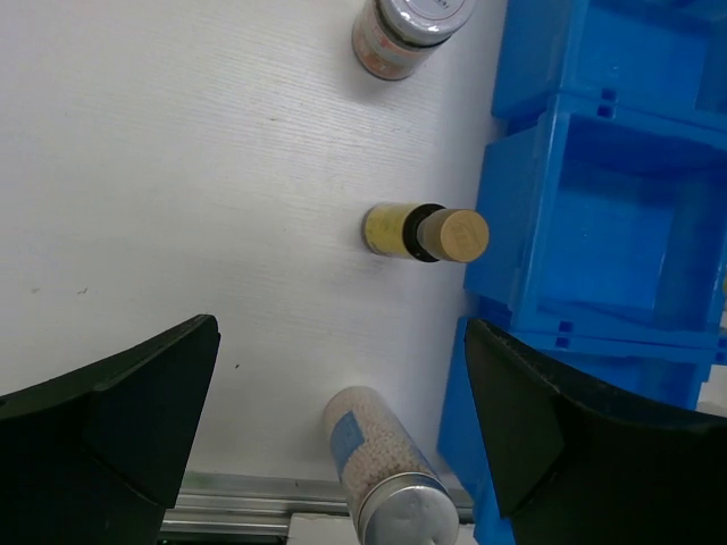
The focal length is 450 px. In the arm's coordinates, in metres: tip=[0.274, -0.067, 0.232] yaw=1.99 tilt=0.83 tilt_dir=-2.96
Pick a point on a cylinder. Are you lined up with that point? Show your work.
Cylinder: at (400, 504)
Where the gripper would land if lowered vertically: (283, 275)
Error right in the image ≈ 0.050 m
Error up in the image ≈ -0.116 m
Image right, in the arm's axes = (cos(yaw), sin(yaw)) = (cos(1.99), sin(1.99)) = (-0.407, 0.913)
Image up, in the arm's axes = (-sin(yaw), cos(yaw)) = (-0.913, -0.407)
Move = error right * image right + error up * image up = 0.050 * (-0.407, 0.913) + (-0.116) * (-0.913, -0.407) = (0.086, 0.093) m
New position = tip + move = (0.274, -0.067) + (0.086, 0.093) = (0.360, 0.026) m
Length of the move = sqrt(0.086^2 + 0.093^2) = 0.127 m
Lined up (within 0.02 m)? 0.127 >= 0.02, so no
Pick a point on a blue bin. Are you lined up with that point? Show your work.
Blue bin: at (602, 201)
Where the gripper would land if lowered vertically: (283, 275)
Error right in the image ≈ 0.296 m
Error up in the image ≈ 0.064 m
Image right, in the arm's axes = (cos(yaw), sin(yaw)) = (cos(1.99), sin(1.99)) = (-0.407, 0.913)
Image up, in the arm's axes = (-sin(yaw), cos(yaw)) = (-0.913, -0.407)
Move = error right * image right + error up * image up = 0.296 * (-0.407, 0.913) + 0.064 * (-0.913, -0.407) = (-0.179, 0.244) m
New position = tip + move = (0.274, -0.067) + (-0.179, 0.244) = (0.095, 0.177) m
Length of the move = sqrt((-0.179)^2 + 0.244^2) = 0.303 m
Lined up (within 0.02 m)? 0.303 >= 0.02, so no
